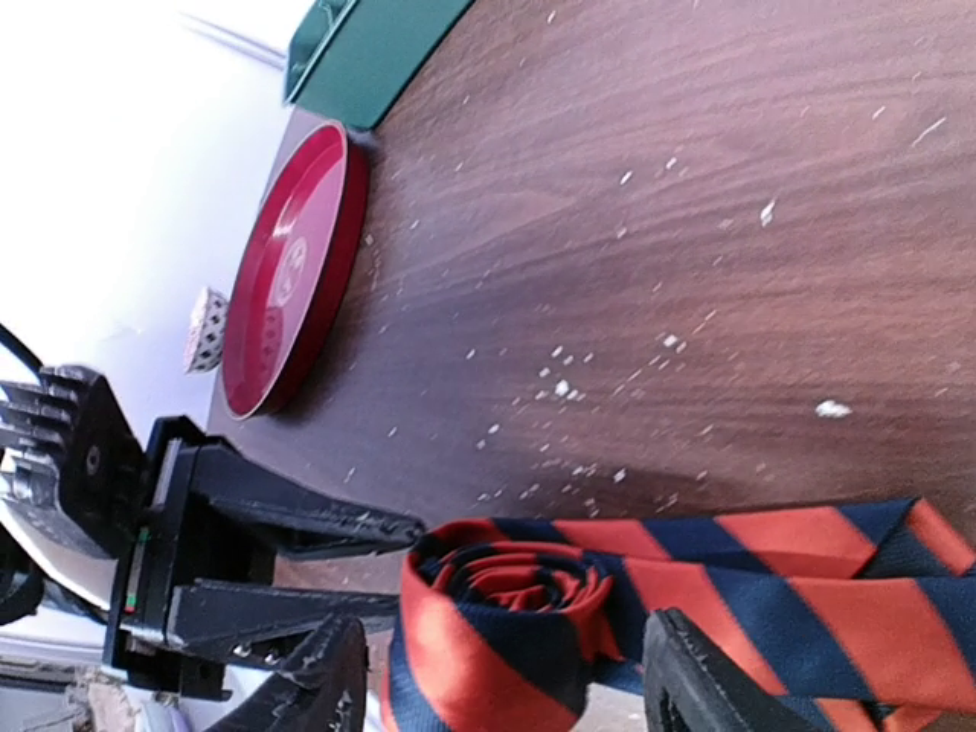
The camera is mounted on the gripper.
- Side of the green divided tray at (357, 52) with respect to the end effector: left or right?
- left
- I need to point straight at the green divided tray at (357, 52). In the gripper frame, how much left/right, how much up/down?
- 0.110 meters left, then 0.173 meters up
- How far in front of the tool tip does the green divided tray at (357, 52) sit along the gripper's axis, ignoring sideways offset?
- ~0.352 meters
